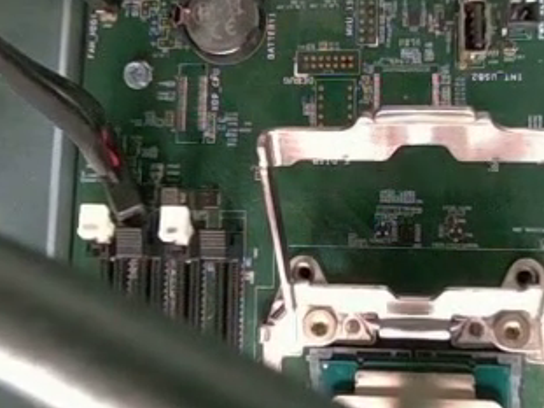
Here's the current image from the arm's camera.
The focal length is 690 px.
<question>delta depth the surface at 172,13 vs the cpu cover at 422,128?</question>
<answer>~2.3 inches</answer>
<question>How far is the surface at 86,235 from where the picture was taken?</question>
<answer>~6.8 inches</answer>
<question>closer one? the surface at 515,153 / the surface at 137,237</question>
<answer>the surface at 515,153</answer>
<question>what is distance of the surface at 195,116 to the camera</question>
<answer>~7.4 inches</answer>
<question>Can you tell how far the surface at 298,200 is from the camera?</question>
<answer>~7.2 inches</answer>
<question>Would the surface at 20,172 be more than 15 inches from the camera in this shot? (yes/no)</question>
<answer>no</answer>
<question>For the log: distance between the surface at 20,172 and the cpu cover at 422,128?</question>
<answer>~3.9 inches</answer>
